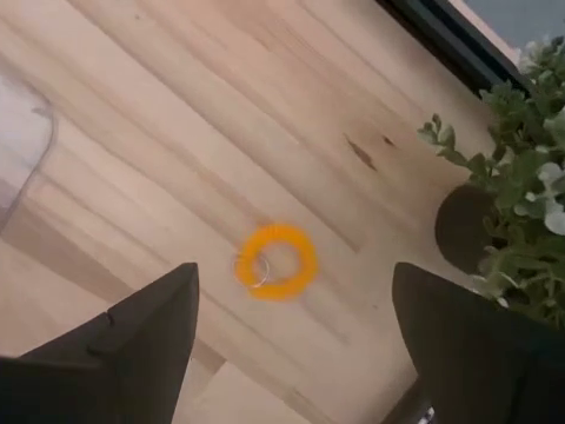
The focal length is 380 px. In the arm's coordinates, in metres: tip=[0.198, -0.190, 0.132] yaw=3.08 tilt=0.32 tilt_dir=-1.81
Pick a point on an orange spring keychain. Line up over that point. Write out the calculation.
Orange spring keychain: at (276, 262)
Spot straight below the gripper: (265, 233)
Offset right in the image ~ 0.007 m
Offset up in the image ~ -0.020 m
Image right, in the arm's axes = (cos(yaw), sin(yaw)) = (cos(3.08), sin(3.08)) = (-0.998, 0.062)
Image up, in the arm's axes = (-sin(yaw), cos(yaw)) = (-0.062, -0.998)
Move = offset right * image right + offset up * image up = 0.007 * (-0.998, 0.062) + (-0.020) * (-0.062, -0.998) = (-0.006, 0.020) m
Goal = tip + move = (0.198, -0.190) + (-0.006, 0.020) = (0.192, -0.170) m
Length of the move = sqrt((-0.006)**2 + 0.020**2) = 0.021 m
Lined up already (within 0.02 m)? 0.021 >= 0.02, so no
